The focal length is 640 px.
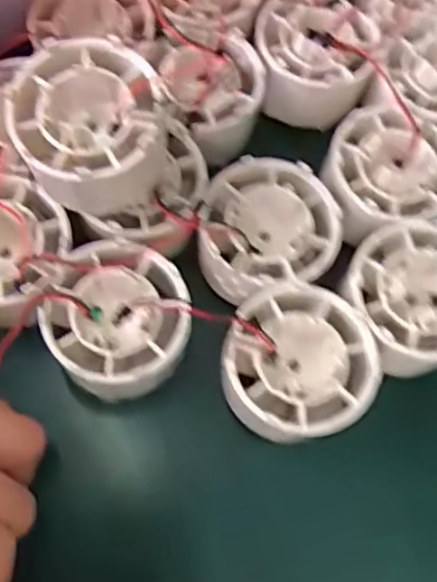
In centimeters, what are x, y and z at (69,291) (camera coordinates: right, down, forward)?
(-5.4, 0.0, 22.7)

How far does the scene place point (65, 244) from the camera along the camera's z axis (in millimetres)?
229

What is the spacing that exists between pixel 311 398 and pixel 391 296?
49 mm

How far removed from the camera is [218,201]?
0.824 feet

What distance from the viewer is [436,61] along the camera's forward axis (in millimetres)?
281

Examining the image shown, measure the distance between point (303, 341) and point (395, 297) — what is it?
0.121 ft

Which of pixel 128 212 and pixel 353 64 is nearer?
pixel 128 212

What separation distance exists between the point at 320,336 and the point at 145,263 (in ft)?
0.22

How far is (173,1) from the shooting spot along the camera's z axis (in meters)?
0.28

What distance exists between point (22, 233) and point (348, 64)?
155mm

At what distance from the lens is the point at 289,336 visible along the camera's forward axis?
235 mm

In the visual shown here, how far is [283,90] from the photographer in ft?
0.90

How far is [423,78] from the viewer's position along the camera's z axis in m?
0.27

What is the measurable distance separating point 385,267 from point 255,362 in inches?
2.41

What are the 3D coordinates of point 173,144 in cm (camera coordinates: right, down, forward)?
(-1.8, -5.8, 25.4)

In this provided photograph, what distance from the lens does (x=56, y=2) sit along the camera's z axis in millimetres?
271

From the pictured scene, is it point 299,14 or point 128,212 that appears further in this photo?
point 299,14

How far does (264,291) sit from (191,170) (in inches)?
2.46

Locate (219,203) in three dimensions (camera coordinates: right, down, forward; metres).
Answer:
(0.000, -0.034, 0.252)

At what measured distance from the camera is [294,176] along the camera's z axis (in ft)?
0.81
